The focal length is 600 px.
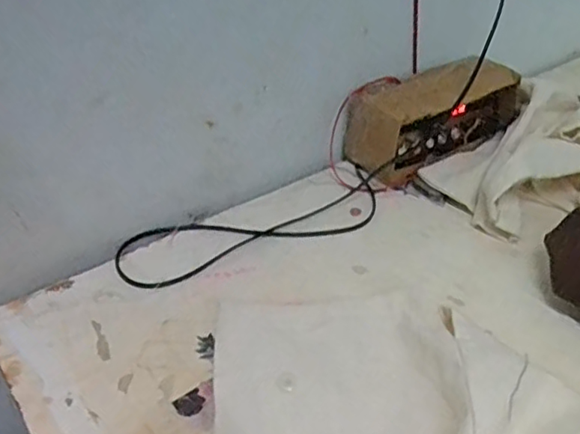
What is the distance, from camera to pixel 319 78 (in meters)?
0.570

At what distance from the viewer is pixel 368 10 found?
0.577 metres

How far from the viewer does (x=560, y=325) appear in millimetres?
457

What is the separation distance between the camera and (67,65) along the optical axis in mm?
431

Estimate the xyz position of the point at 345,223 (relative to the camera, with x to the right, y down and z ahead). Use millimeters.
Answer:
(52, 6, 558)

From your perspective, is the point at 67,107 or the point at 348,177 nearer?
the point at 67,107

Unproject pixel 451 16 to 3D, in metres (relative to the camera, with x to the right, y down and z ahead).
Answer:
(0.176, -0.219, 0.657)

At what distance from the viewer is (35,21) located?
0.395m

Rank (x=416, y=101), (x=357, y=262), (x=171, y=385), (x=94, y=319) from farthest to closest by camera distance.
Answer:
1. (x=416, y=101)
2. (x=357, y=262)
3. (x=94, y=319)
4. (x=171, y=385)

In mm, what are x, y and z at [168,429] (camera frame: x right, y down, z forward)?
(-79, 138, 391)

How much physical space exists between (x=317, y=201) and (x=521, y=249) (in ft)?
0.618

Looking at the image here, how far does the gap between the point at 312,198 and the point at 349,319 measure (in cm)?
15.8

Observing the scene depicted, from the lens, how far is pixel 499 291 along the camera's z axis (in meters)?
0.486

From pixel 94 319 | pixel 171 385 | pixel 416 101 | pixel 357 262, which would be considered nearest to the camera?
pixel 171 385

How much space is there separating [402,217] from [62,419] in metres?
0.329

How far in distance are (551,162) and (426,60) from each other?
0.627ft

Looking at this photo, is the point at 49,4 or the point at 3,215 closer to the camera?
the point at 49,4

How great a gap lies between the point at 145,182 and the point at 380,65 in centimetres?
26.9

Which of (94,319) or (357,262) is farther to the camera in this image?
(357,262)

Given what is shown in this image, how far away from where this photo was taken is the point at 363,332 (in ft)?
1.469

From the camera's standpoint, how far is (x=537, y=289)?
0.482 m

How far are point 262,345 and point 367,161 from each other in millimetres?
251

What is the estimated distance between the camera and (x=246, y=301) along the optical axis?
1.567 ft
